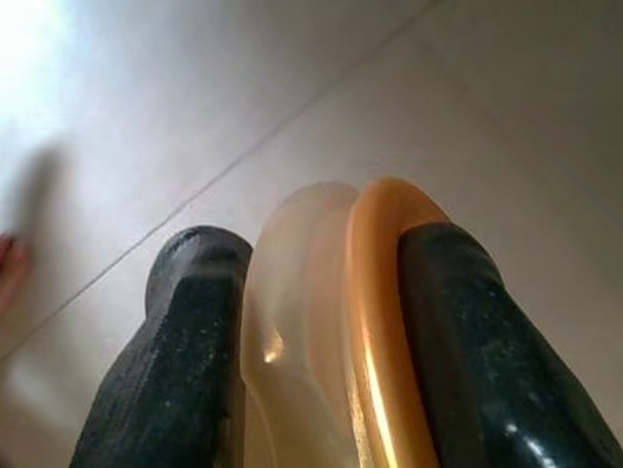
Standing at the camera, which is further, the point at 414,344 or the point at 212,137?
the point at 212,137

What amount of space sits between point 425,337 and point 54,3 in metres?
0.69

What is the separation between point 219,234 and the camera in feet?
0.30

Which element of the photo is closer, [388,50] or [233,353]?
[233,353]

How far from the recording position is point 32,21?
619 mm

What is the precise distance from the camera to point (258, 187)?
639mm

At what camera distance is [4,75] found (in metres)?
0.61

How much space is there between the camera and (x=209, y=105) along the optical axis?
0.64 meters

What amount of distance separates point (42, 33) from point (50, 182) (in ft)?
0.57

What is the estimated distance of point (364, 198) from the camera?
0.286 ft

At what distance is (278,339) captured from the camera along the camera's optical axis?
0.07 m

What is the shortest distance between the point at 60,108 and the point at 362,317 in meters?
0.64

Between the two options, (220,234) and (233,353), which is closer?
(233,353)

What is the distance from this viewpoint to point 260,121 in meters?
0.64

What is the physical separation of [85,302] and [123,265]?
60mm

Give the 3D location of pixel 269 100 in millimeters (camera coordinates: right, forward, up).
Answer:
(-50, 646, 155)

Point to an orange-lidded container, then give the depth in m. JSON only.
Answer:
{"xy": [355, 353], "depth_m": 0.067}

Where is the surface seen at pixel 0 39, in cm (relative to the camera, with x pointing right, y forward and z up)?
(-35.8, 61.5, 22.4)
